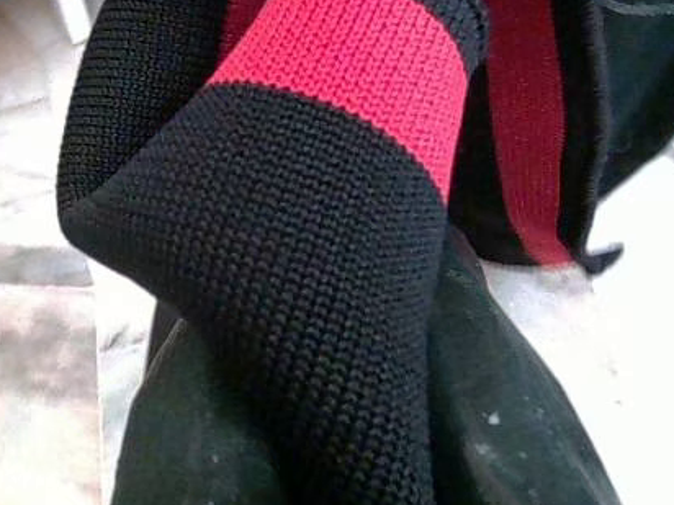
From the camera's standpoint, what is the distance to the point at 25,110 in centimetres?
94.1

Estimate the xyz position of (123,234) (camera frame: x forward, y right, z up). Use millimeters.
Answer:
(62, -20, 2)

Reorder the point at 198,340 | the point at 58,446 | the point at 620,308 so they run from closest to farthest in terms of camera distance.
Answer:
the point at 198,340 → the point at 58,446 → the point at 620,308

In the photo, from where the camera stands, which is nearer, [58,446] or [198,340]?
[198,340]

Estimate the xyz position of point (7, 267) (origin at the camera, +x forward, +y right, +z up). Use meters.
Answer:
(0.823, -0.425, -0.020)

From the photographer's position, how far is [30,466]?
716 millimetres

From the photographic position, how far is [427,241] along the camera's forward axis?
62 mm

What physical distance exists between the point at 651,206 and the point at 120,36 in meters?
0.98

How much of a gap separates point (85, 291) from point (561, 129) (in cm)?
79.7

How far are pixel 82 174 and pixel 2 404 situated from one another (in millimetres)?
773

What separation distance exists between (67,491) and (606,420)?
23.88 inches

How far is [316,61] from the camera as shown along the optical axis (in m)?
0.06

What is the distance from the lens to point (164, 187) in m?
0.06

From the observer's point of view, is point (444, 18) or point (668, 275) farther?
point (668, 275)

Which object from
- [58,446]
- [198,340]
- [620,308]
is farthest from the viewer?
[620,308]

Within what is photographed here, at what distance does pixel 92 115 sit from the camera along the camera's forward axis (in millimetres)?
83

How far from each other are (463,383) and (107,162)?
1.97 inches

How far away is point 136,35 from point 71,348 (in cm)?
77.1

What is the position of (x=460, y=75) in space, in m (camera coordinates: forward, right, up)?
(0.068, 0.013, 0.018)

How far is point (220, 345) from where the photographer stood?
0.186 feet

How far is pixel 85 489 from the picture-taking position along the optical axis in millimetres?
711

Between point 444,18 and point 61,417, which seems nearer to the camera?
point 444,18

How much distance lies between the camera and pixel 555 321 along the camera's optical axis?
859mm
